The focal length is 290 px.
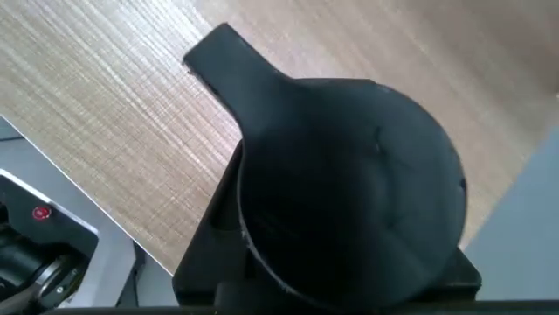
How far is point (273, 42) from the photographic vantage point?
0.218 metres

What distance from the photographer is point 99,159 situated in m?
0.185

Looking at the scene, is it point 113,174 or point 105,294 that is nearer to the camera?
point 113,174

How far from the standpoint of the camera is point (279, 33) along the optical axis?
220mm

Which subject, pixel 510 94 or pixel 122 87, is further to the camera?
pixel 510 94

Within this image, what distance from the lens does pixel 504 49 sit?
0.848ft

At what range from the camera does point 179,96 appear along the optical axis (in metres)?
0.199

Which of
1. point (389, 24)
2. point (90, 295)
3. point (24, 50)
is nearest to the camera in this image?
point (24, 50)

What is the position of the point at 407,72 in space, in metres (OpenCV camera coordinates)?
(0.107, -0.069, 0.236)

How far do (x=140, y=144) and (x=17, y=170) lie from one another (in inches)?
25.57

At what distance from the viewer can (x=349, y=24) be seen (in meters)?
0.232

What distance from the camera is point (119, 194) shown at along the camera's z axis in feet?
0.606

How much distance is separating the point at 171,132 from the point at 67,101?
68 mm

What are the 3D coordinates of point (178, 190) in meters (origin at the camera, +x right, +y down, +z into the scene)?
(-0.067, 0.023, 0.192)

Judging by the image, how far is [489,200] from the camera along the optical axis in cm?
23.8

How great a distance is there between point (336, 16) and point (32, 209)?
74.7 cm

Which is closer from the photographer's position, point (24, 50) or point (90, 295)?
point (24, 50)

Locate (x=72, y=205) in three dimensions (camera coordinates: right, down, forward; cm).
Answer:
(-46.7, 11.2, 64.3)

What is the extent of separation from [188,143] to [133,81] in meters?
0.056

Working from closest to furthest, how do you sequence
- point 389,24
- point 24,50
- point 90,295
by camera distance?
point 24,50 → point 389,24 → point 90,295

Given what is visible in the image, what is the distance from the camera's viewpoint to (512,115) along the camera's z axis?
253 millimetres

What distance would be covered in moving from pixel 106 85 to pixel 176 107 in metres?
0.048

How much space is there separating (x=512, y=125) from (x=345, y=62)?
0.163 metres
